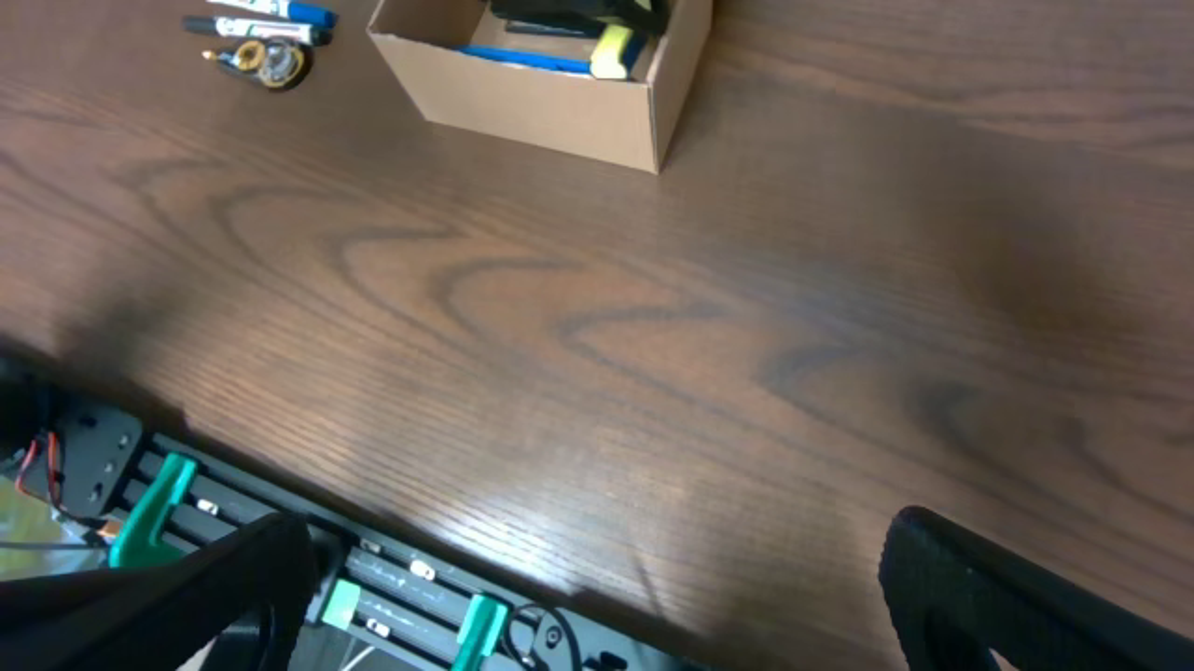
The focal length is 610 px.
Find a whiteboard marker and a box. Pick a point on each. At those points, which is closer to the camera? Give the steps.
Whiteboard marker: at (226, 27), depth ≈ 51.7 cm
Box: at (590, 118), depth ≈ 39.3 cm
Comparison: 39.3 < 51.7
Closer: box
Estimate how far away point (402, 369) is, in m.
0.42
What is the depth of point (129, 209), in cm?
49.4
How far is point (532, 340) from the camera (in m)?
0.41
